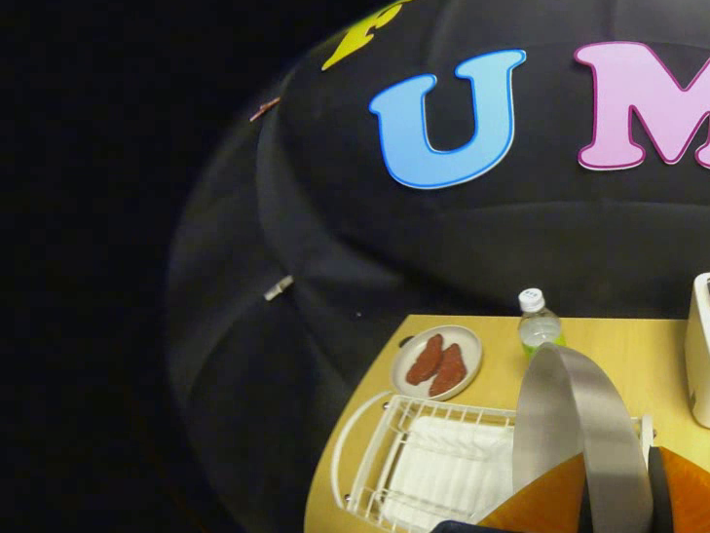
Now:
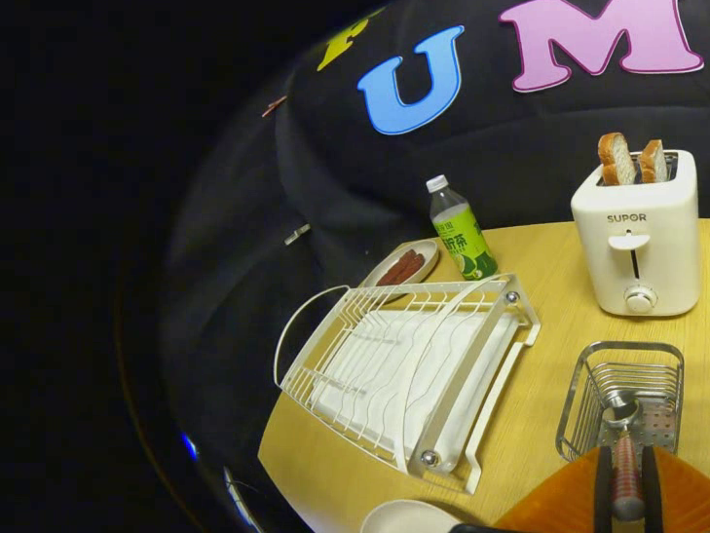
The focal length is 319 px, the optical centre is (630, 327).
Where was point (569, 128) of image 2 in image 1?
[629, 220]
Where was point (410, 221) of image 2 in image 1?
[414, 288]
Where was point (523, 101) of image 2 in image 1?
[584, 179]
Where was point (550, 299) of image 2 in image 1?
[646, 412]
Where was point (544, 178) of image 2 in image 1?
[591, 266]
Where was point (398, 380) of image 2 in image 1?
hidden
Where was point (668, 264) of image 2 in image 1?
out of view
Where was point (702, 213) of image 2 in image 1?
out of view
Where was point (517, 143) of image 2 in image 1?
[568, 227]
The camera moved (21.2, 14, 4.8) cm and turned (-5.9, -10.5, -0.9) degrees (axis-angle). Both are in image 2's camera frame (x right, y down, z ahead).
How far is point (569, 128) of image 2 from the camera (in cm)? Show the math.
Match in image 1: (629, 220)
Lens distortion: too large to triangulate
Depth by eye ≈ 47.3 cm
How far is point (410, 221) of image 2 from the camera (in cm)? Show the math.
Match in image 1: (414, 288)
Lens distortion: too large to triangulate
Depth by eye ≈ 66.8 cm
